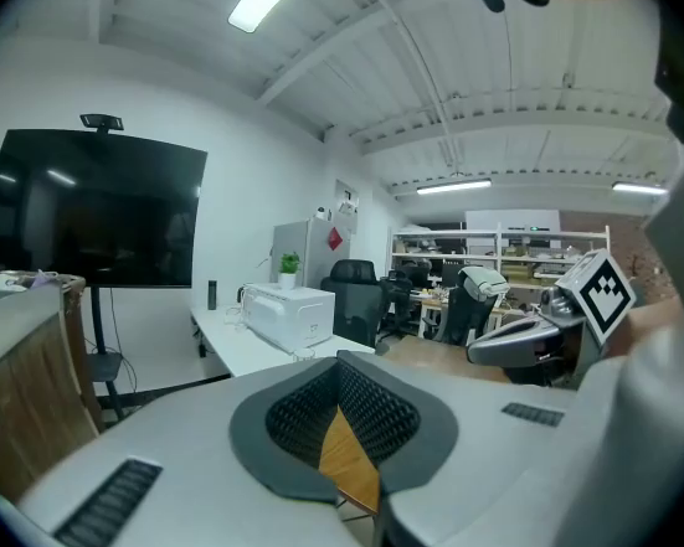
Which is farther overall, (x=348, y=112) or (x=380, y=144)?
(x=380, y=144)

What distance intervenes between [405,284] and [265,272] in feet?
6.229

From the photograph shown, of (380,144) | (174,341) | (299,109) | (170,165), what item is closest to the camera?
(170,165)

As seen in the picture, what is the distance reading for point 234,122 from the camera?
47.64 inches

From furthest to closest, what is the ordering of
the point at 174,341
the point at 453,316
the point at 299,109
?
the point at 299,109
the point at 453,316
the point at 174,341

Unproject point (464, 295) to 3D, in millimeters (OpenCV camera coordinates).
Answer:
(1055, 202, 1458)

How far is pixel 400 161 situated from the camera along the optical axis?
2.783m

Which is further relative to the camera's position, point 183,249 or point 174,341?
point 174,341

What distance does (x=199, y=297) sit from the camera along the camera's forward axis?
1215 mm

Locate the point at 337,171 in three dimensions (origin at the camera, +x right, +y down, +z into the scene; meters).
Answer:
(-0.053, -1.201, 2.028)

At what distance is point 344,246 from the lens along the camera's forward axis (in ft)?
5.444

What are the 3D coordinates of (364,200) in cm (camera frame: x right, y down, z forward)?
(31.8, -102.7, 250.4)

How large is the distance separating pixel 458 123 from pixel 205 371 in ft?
11.525

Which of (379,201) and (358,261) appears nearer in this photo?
(358,261)

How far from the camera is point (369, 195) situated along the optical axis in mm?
2604

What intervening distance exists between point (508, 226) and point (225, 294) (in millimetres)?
5229

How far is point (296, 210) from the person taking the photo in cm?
187.0

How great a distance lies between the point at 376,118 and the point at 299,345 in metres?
2.467

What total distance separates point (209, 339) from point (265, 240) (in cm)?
106.5

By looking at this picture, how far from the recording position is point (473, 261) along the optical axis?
2901 mm

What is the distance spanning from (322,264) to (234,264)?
743 mm

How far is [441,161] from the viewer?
259.4cm

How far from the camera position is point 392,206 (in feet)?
12.941
